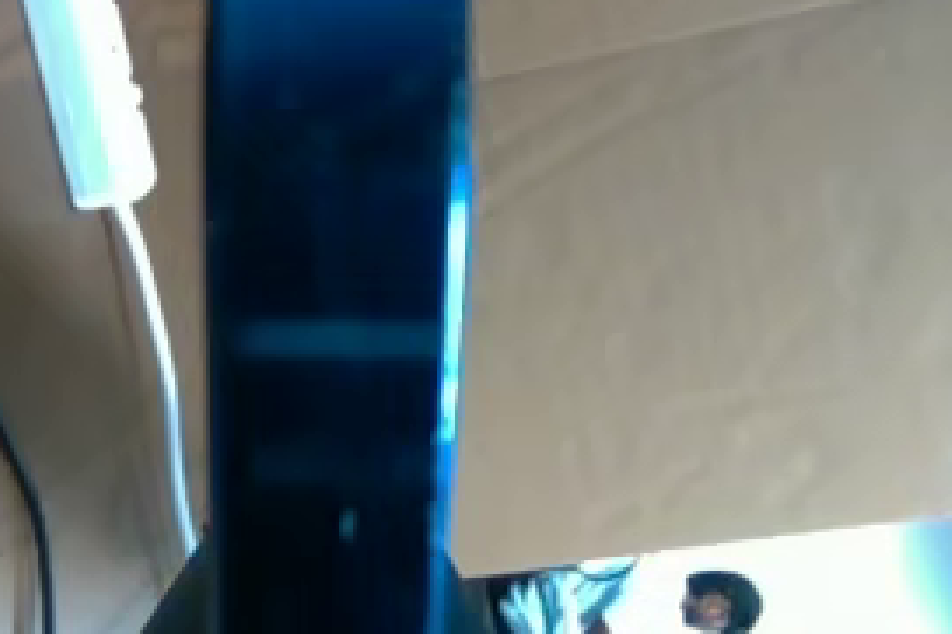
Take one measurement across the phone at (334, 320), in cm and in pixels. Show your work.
Physical span ≈ 1.2 cm
Endpoints: (208, 320), (460, 320)
Span in pixels = 460 - 208 = 252 px
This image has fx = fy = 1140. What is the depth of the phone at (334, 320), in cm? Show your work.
Distance = focal length · physical span / span in pixels = 1140 · 1.2 / 252 = 5.4 cm
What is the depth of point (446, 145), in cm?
5.5
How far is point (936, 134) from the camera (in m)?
0.84
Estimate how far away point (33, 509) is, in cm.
43.8
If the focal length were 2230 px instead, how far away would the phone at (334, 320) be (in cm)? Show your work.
Distance = focal length · physical span / span in pixels = 2230 · 1.2 / 252 = 10.6 cm
